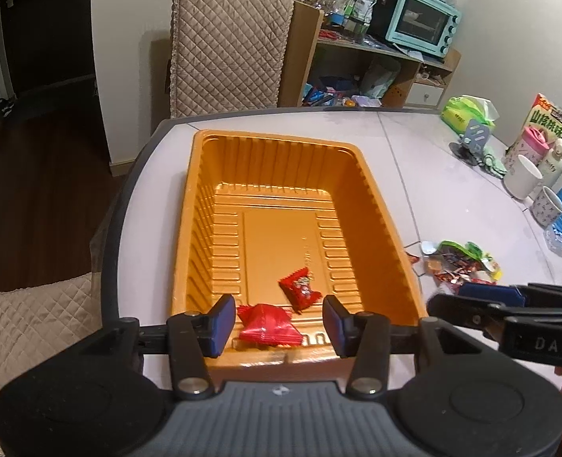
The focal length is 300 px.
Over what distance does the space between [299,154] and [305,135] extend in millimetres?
148

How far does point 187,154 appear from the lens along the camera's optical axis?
417mm

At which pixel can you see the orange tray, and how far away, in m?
(193,232), 0.253 m

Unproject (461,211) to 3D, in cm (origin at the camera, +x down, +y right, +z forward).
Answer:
(-3.1, 32.4, 46.0)

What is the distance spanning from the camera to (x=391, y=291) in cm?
27.3

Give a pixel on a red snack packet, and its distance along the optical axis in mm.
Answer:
(268, 327), 227 mm

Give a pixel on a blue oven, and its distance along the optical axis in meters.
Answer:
[423, 21], 1.026 meters

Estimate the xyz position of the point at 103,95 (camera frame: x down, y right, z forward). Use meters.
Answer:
(-0.586, -0.778, 1.034)

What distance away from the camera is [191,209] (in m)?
0.263

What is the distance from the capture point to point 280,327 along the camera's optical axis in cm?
22.8

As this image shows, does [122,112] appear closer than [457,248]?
No

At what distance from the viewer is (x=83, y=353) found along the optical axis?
6.6 centimetres

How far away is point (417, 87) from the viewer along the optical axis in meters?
1.212

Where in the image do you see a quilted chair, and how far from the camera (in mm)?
(228, 53), 919 mm

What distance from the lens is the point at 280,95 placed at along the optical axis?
3.677ft

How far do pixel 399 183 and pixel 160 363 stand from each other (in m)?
0.437

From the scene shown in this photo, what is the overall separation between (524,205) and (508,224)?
161 mm

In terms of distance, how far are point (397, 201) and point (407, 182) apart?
2.65 inches

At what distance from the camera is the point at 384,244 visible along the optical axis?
295 millimetres

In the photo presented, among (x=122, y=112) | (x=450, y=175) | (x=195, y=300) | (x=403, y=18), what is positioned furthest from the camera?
(x=122, y=112)

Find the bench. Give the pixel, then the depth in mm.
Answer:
(427, 184), 487 mm

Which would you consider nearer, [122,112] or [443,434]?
[443,434]
